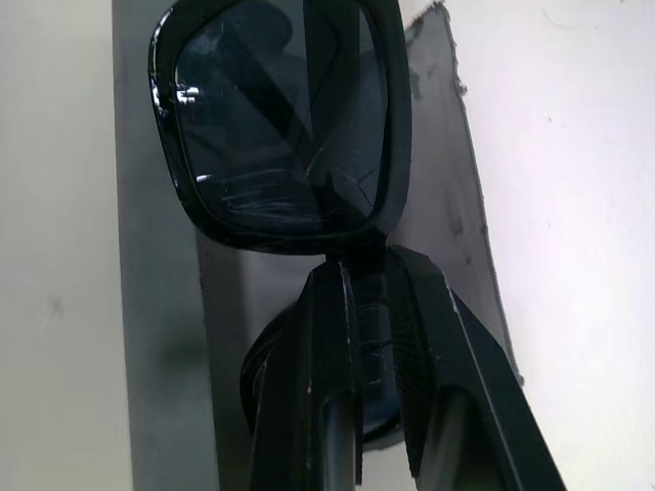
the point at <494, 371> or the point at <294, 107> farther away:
the point at <294, 107>
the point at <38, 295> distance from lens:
12.3 cm
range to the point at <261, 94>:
9.2 cm
